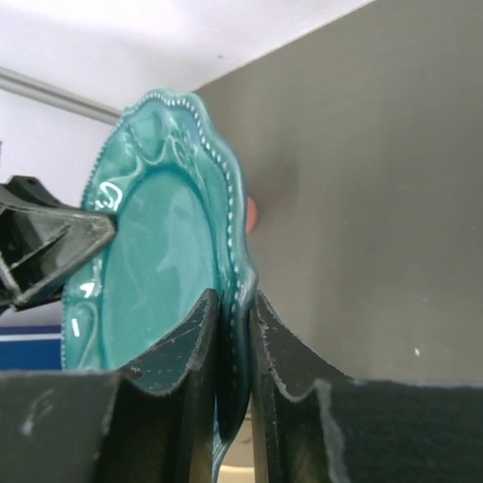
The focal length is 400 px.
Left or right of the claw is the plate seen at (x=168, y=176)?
left
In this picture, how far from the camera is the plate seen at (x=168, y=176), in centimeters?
20.2 cm
